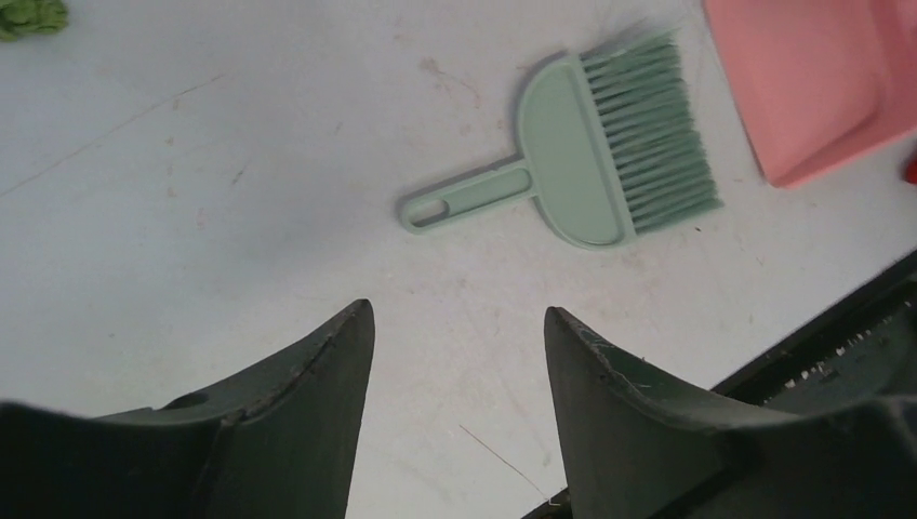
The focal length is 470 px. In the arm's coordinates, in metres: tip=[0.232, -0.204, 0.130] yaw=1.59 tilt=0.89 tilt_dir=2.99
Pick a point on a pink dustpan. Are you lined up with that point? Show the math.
Pink dustpan: at (816, 54)
Going straight down, the gripper lands at: (416, 290)
Offset right in the image ≈ 0.278 m
Offset up in the image ≈ 0.157 m
Image right, in the arm's axes = (cos(yaw), sin(yaw)) = (cos(1.59), sin(1.59)) = (-0.019, 1.000)
Image up, in the arm's axes = (-sin(yaw), cos(yaw)) = (-1.000, -0.019)
Move = offset right × image right + offset up × image up = 0.278 × (-0.019, 1.000) + 0.157 × (-1.000, -0.019) = (-0.162, 0.275) m
Target = tip + move = (0.232, -0.204) + (-0.162, 0.275) = (0.070, 0.071) m
Distance to move = √((-0.162)² + 0.275²) = 0.319 m
Lined up (within 0.02 m)? 0.319 ≥ 0.02, so no
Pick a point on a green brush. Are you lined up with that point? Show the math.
Green brush: at (612, 168)
Going straight down, the gripper lands at: (416, 290)
Offset right in the image ≈ 0.121 m
Offset up in the image ≈ 0.073 m
Image right, in the arm's axes = (cos(yaw), sin(yaw)) = (cos(1.59), sin(1.59)) = (-0.019, 1.000)
Image up, in the arm's axes = (-sin(yaw), cos(yaw)) = (-1.000, -0.019)
Move = offset right × image right + offset up × image up = 0.121 × (-0.019, 1.000) + 0.073 × (-1.000, -0.019) = (-0.075, 0.120) m
Target = tip + move = (0.232, -0.204) + (-0.075, 0.120) = (0.157, -0.084) m
Distance to move = √((-0.075)² + 0.120²) = 0.142 m
Lined up (within 0.02 m)? 0.142 ≥ 0.02, so no
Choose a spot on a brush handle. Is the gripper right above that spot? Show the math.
Brush handle: at (501, 186)
Going straight down, the gripper lands at: (416, 290)
Offset right in the image ≈ 0.051 m
Offset up in the image ≈ 0.060 m
Image right, in the arm's axes = (cos(yaw), sin(yaw)) = (cos(1.59), sin(1.59)) = (-0.019, 1.000)
Image up, in the arm's axes = (-sin(yaw), cos(yaw)) = (-1.000, -0.019)
Move = offset right × image right + offset up × image up = 0.051 × (-0.019, 1.000) + 0.060 × (-1.000, -0.019) = (-0.061, 0.050) m
Target = tip + move = (0.232, -0.204) + (-0.061, 0.050) = (0.171, -0.154) m
Distance to move = √((-0.061)² + 0.050²) = 0.079 m
Lined up (within 0.02 m)? 0.079 ≥ 0.02, so no
